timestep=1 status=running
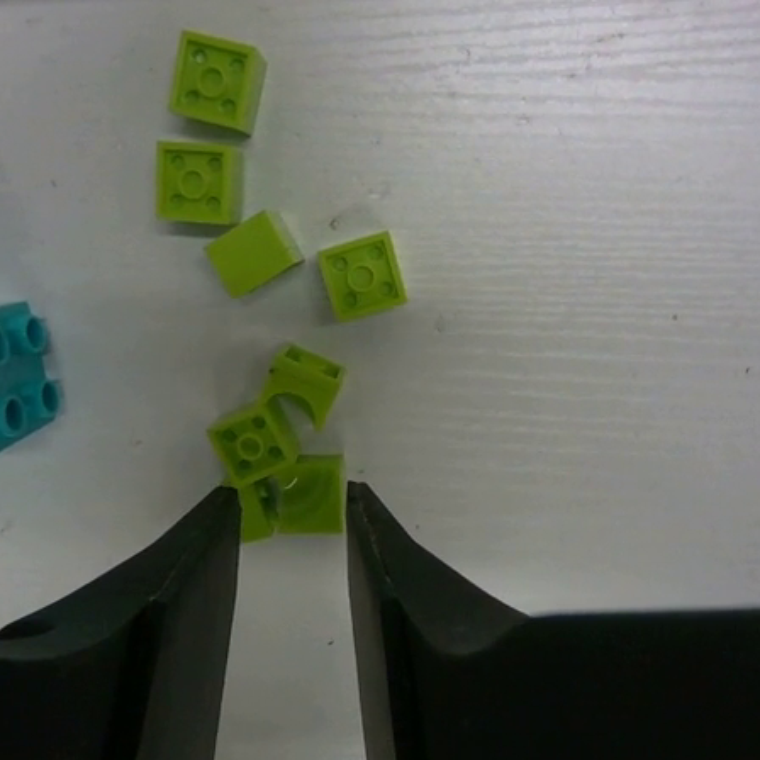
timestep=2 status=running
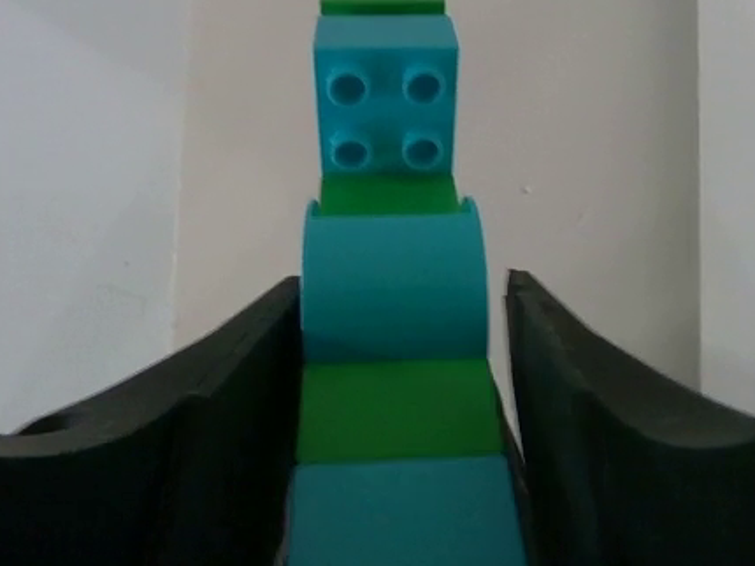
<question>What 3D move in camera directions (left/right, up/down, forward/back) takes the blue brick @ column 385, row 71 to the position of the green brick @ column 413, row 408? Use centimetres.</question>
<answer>right 0.6 cm, then down 5.7 cm, then back 1.9 cm</answer>
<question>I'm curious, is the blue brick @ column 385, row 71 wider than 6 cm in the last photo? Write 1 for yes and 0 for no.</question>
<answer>0</answer>
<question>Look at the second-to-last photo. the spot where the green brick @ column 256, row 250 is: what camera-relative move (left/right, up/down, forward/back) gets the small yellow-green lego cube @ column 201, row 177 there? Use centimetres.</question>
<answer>right 1.2 cm, then down 1.6 cm, then back 0.1 cm</answer>
